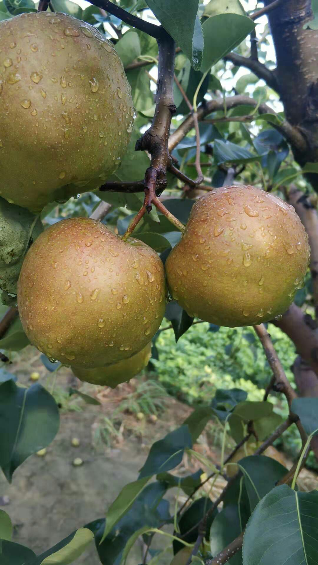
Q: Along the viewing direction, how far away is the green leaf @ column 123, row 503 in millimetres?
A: Approx. 427 mm.
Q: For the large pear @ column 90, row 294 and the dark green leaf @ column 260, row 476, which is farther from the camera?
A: The dark green leaf.
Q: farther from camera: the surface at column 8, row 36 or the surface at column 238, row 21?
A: The surface at column 238, row 21.
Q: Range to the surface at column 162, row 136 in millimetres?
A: Approx. 326 mm.
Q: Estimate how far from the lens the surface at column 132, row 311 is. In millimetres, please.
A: Approx. 303 mm.
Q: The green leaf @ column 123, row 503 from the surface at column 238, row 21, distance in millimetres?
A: Approx. 391 mm.
